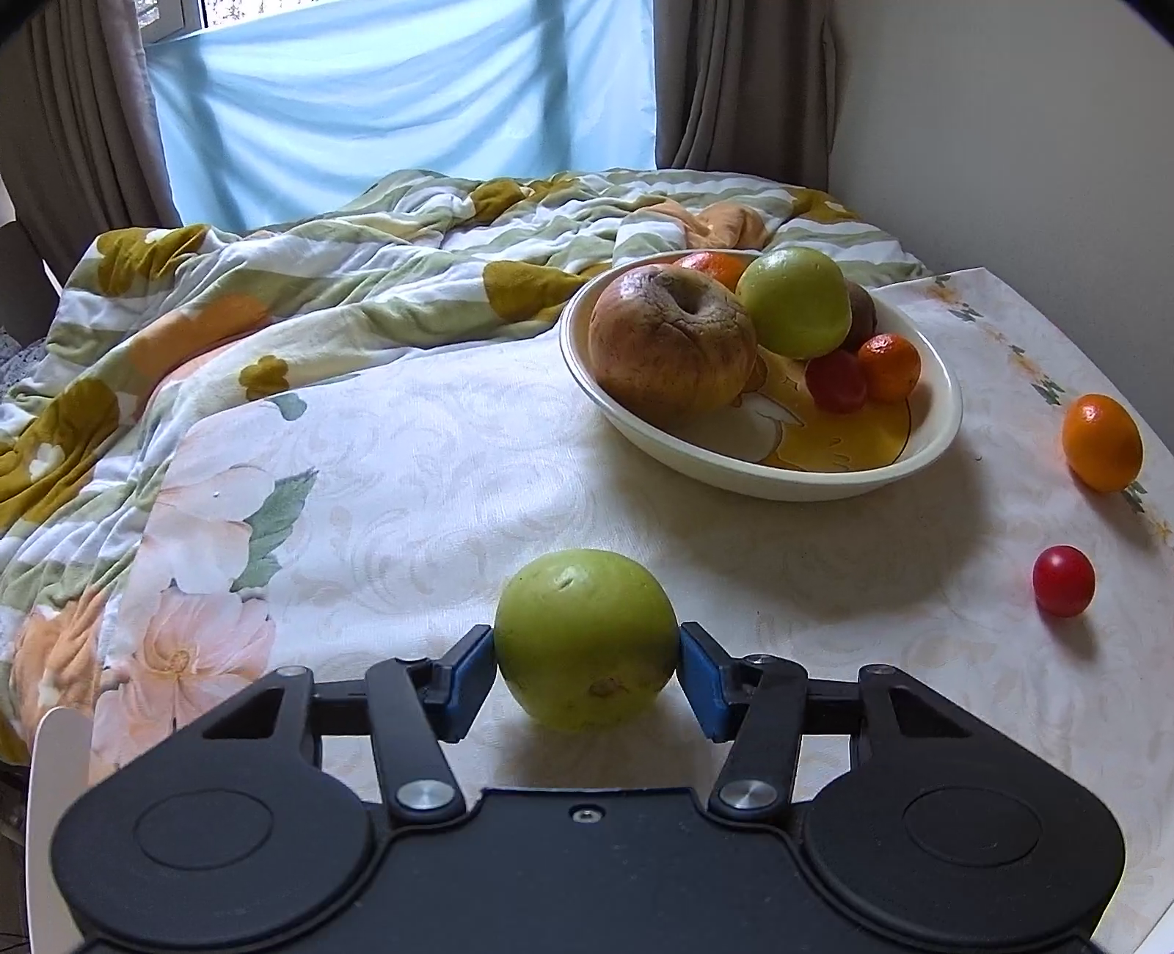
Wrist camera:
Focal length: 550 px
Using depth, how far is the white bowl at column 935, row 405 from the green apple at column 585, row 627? about 20.4 centimeters
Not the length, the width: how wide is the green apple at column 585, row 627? about 4.6 centimeters
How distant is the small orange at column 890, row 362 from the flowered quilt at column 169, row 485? about 37.0 centimeters
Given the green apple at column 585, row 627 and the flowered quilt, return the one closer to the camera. the green apple
